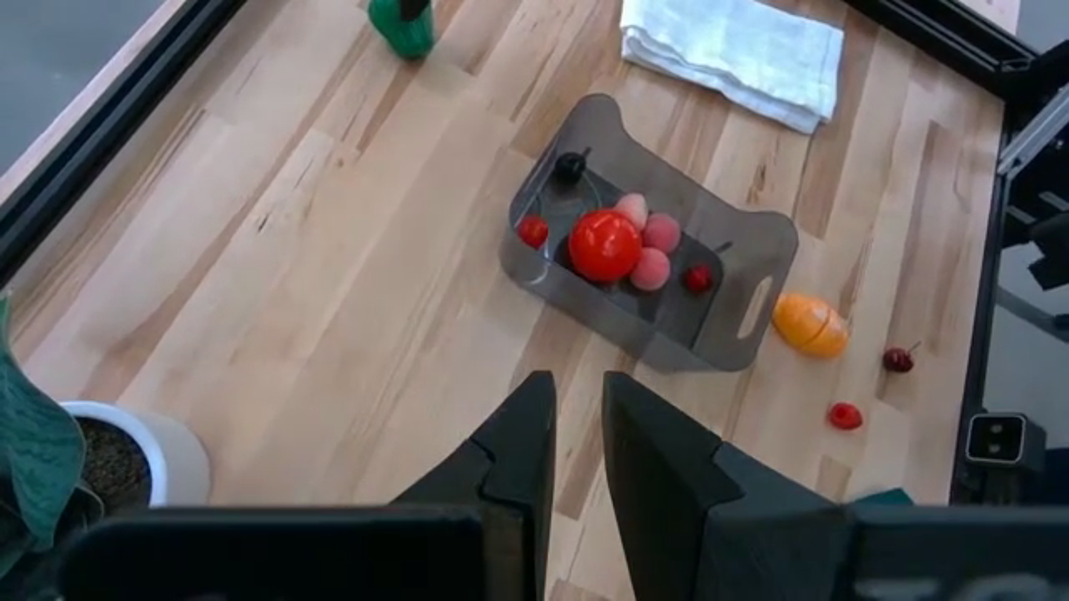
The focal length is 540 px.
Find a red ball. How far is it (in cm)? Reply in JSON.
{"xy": [603, 241], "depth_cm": 40.5}
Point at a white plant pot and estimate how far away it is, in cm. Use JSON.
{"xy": [172, 449], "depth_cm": 29.2}
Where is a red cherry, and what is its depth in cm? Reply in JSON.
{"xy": [844, 416], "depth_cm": 45.6}
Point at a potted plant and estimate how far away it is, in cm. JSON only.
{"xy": [102, 459], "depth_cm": 26.9}
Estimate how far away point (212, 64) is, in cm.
40.6
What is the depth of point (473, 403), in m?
0.393
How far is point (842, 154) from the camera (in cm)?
55.0
